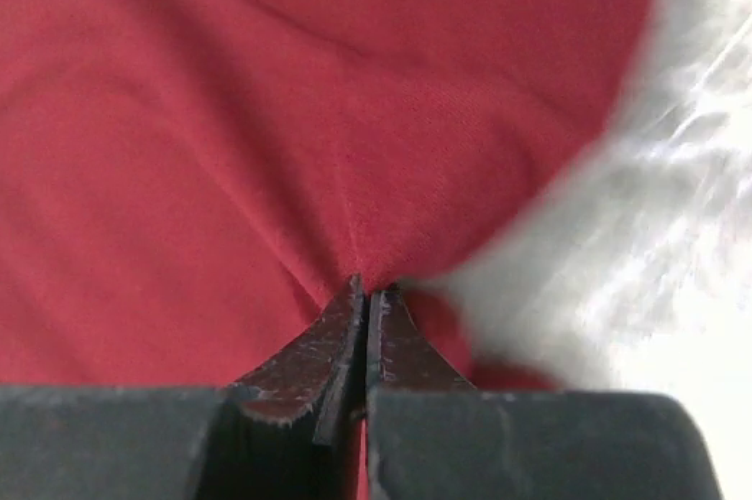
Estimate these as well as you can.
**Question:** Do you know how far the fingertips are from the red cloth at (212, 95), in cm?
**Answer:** 13.3 centimetres

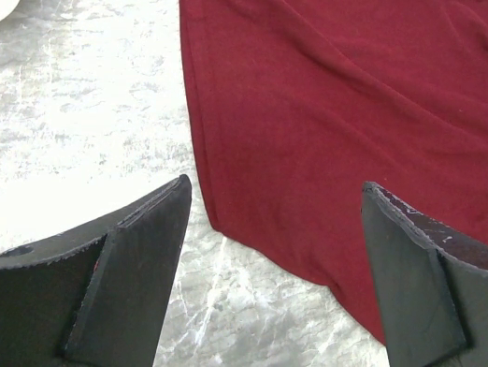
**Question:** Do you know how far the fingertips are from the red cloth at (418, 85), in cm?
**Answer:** 37.3 centimetres

